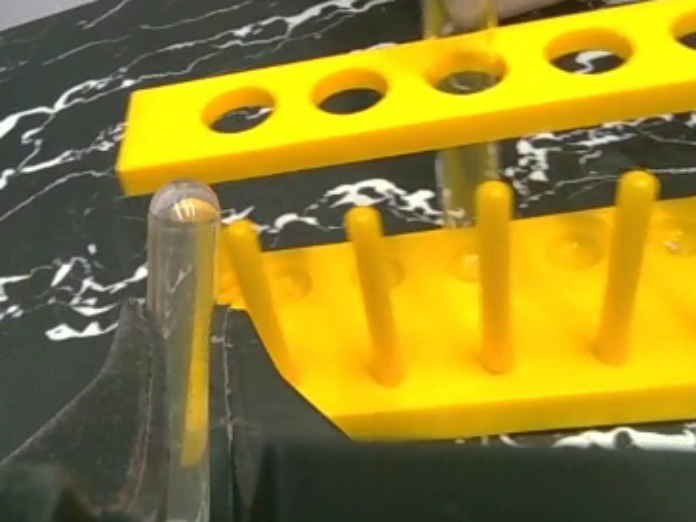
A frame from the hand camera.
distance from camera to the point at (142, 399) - 9.7 centimetres
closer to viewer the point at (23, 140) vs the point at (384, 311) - The point at (384, 311)
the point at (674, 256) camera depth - 27.8 centimetres
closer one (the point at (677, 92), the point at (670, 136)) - The point at (677, 92)
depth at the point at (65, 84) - 43.3 centimetres
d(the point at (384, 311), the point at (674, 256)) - 10.2 centimetres
